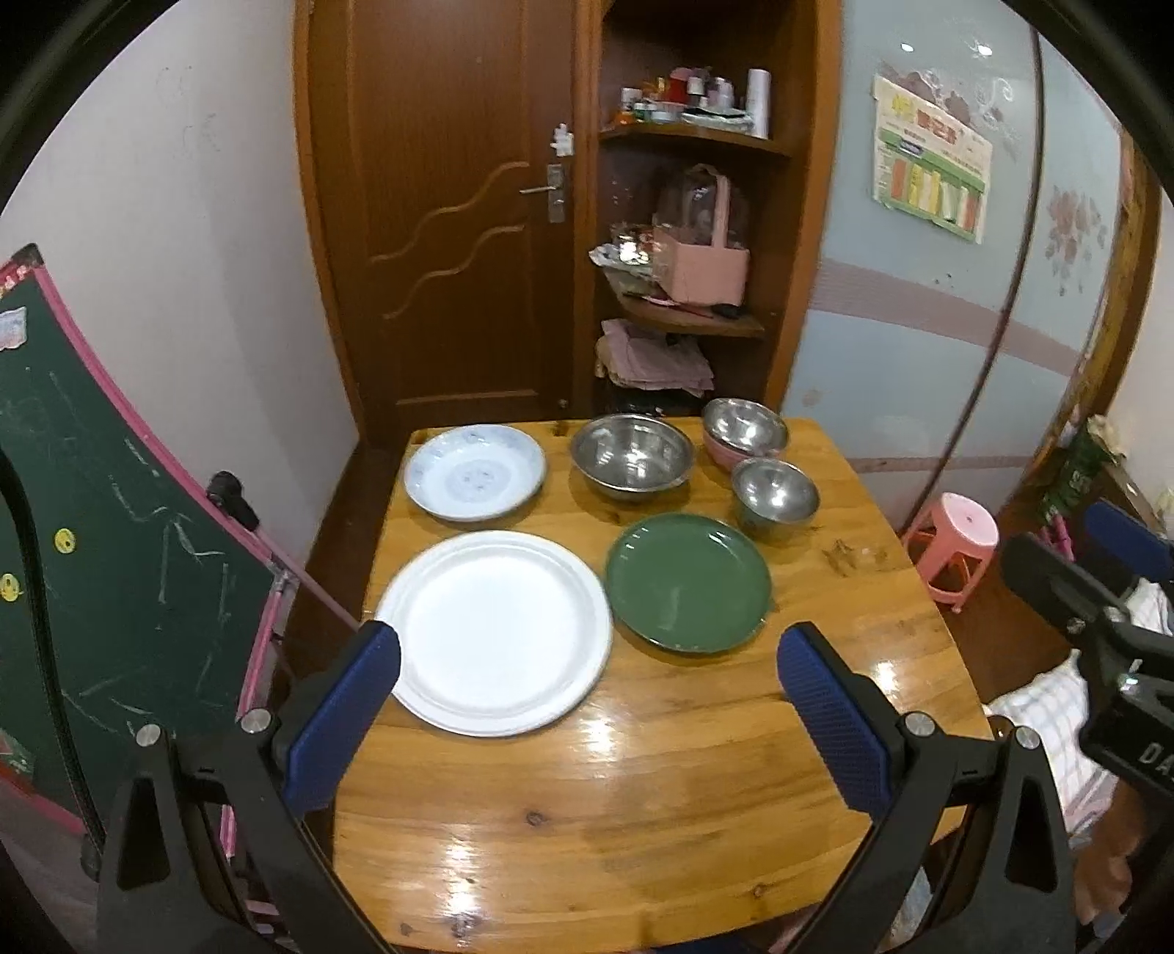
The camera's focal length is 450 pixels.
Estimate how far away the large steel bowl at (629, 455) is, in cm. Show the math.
Real span ≈ 15.0 cm
Edges: (571, 457), (693, 457)
Apparent span = 693 - 571 = 122 px
Distance from the camera = focal length × real span / apparent span = 450 × 15.0 / 122 = 55.3 cm
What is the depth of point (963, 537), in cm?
98.7
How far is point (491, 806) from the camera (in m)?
0.298
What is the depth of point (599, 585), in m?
0.441
